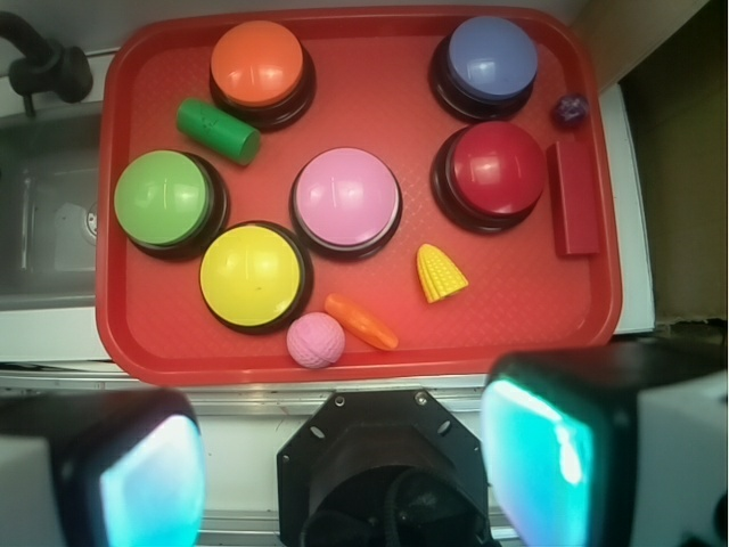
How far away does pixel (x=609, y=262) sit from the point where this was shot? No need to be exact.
Roughly 28 cm.

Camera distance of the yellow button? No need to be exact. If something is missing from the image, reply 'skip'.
Roughly 25 cm.

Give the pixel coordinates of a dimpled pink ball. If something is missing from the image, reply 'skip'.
(x=316, y=340)

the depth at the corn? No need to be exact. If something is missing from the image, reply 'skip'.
Roughly 28 cm.

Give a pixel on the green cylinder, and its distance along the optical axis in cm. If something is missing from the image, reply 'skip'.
(x=218, y=130), 28 cm

